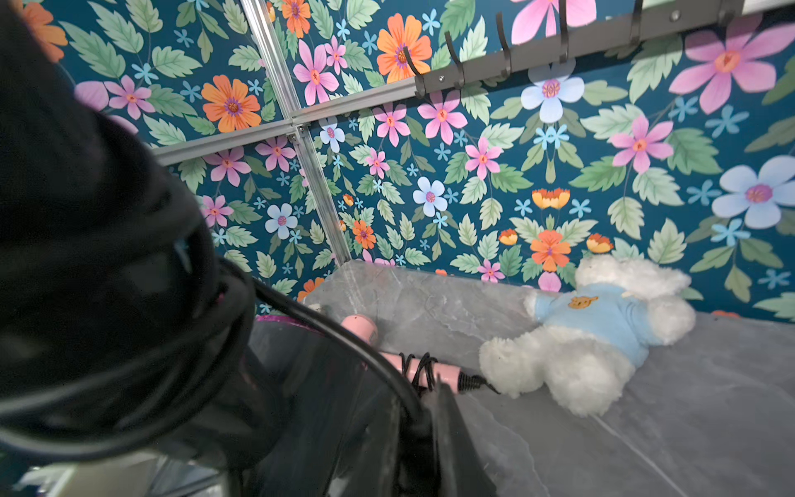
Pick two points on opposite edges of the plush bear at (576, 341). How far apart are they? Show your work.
True size ≈ 25.3 cm
Endpoints: (524, 392), (657, 265)
Size in pixels = √((657 − 524)² + (392 − 265)²) = 184 px
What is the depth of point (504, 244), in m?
0.580
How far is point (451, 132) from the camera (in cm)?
53.6
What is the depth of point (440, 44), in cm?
47.7
